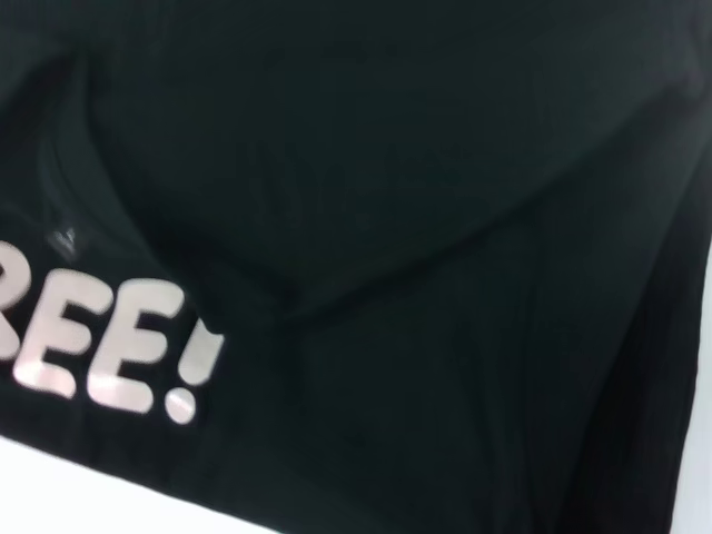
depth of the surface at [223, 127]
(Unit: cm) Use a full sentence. Looking through the camera, the surface at [223, 127] is about 34.3 centimetres away.
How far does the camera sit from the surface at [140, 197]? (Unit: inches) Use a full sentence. In camera coordinates, the surface at [140, 197] has a depth of 13.2 inches.
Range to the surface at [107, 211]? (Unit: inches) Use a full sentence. From where the picture was taken, the surface at [107, 211] is about 13.0 inches away.
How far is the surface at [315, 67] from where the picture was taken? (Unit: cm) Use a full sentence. The surface at [315, 67] lies at roughly 34.5 centimetres from the camera.
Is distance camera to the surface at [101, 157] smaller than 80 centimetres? Yep.
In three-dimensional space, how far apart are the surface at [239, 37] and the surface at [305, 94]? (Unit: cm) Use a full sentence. Measured point to point, the surface at [239, 37] and the surface at [305, 94] are 4.4 centimetres apart.
